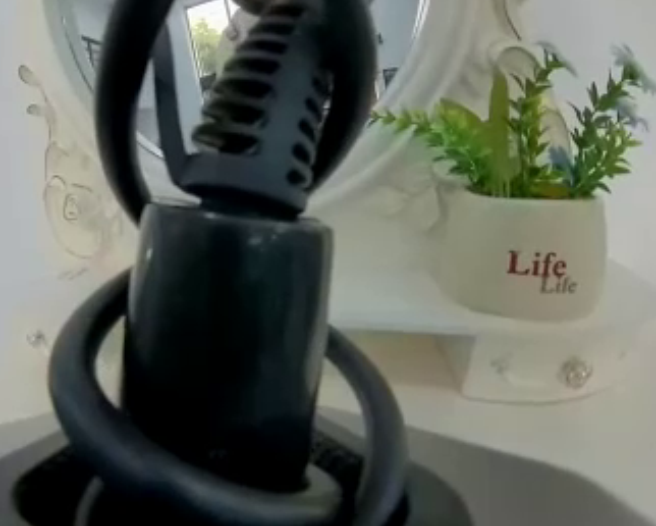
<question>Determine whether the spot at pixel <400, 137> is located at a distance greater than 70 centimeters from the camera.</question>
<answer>No</answer>
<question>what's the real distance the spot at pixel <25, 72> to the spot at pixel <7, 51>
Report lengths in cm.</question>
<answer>Just about 7.3 centimeters.</answer>
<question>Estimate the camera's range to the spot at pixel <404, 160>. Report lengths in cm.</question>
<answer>29.6 centimeters or so.</answer>
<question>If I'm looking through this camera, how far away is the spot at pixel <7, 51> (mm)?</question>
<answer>Roughly 221 millimeters.</answer>
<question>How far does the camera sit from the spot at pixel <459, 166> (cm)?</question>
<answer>That's 23.8 centimeters.</answer>
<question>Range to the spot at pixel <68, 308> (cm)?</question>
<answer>Roughly 25.7 centimeters.</answer>
